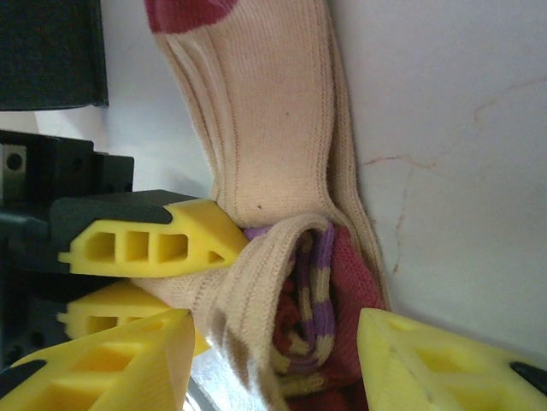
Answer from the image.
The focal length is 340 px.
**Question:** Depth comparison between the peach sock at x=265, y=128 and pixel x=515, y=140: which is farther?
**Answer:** peach sock at x=265, y=128

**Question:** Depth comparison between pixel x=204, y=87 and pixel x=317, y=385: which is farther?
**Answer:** pixel x=204, y=87

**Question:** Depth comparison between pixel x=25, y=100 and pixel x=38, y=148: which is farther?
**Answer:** pixel x=25, y=100

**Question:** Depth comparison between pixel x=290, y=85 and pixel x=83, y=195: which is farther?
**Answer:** pixel x=83, y=195

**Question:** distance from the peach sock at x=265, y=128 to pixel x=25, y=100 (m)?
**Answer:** 0.208

